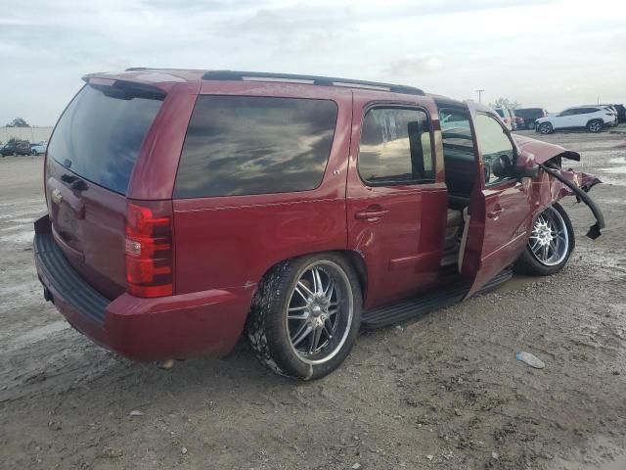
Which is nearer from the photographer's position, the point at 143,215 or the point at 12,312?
the point at 143,215

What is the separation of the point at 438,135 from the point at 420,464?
2.40 meters

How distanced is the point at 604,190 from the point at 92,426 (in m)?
10.5

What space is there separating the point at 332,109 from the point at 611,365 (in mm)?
2471

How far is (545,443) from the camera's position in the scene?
9.60ft

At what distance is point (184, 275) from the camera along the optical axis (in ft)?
9.63

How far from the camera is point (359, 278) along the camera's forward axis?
3.87 meters

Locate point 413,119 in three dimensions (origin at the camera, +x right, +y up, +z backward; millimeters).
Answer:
(725, 831, -4105)

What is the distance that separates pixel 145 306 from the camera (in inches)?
113

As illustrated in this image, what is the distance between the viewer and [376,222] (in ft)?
12.3

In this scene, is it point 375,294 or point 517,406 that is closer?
point 517,406

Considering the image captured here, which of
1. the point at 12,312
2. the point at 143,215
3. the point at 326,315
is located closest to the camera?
the point at 143,215

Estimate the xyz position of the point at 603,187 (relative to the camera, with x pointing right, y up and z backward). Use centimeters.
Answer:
(578, 94, -1128)

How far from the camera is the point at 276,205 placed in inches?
126

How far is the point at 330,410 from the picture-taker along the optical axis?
329 cm

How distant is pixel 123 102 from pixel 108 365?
179 cm

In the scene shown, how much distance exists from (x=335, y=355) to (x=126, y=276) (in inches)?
57.7

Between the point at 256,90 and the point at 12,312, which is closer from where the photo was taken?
the point at 256,90

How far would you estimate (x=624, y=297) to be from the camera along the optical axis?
4895 mm

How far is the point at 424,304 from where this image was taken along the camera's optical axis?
4.29 metres

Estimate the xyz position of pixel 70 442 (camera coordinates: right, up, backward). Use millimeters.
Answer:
(-1282, -1096, -3006)

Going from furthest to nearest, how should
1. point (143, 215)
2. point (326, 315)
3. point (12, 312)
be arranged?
1. point (12, 312)
2. point (326, 315)
3. point (143, 215)

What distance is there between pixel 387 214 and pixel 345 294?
23.8 inches
